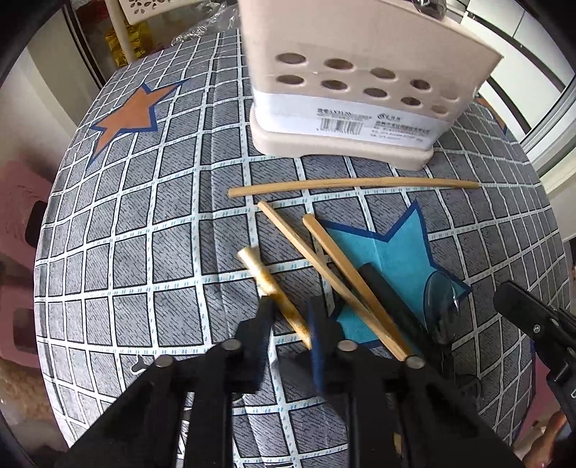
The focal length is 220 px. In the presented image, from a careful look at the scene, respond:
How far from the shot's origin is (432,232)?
0.480ft

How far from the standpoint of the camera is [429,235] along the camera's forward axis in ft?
0.48

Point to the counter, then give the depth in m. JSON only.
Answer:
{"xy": [144, 252], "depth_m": 0.136}

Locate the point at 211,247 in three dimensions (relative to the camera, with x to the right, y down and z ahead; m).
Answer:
(-0.051, 0.001, 0.138)

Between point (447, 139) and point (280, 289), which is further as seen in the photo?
point (447, 139)

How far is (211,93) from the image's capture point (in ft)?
0.62

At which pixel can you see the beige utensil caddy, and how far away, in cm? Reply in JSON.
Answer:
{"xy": [360, 83], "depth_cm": 9.4}

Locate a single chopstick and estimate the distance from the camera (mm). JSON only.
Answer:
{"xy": [353, 183], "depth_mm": 151}

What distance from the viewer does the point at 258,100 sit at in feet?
0.39

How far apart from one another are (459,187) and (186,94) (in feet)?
1.01

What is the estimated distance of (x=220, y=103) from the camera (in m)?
0.18

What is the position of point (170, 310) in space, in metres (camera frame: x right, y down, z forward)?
(-0.077, 0.041, 0.125)

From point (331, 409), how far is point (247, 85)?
0.974ft

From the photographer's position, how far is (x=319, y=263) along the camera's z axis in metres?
0.13

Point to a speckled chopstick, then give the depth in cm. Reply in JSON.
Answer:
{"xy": [268, 284], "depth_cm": 12.7}

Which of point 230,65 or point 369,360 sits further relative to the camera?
point 230,65

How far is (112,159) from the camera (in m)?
0.16

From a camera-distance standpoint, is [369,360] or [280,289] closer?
[369,360]

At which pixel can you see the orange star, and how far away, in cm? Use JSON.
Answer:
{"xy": [130, 115], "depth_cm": 18.4}

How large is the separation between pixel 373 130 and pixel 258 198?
0.308 ft

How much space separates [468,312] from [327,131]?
6.86 inches

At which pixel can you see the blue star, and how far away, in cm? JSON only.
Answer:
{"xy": [392, 245], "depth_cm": 14.2}

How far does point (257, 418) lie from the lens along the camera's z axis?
106 mm
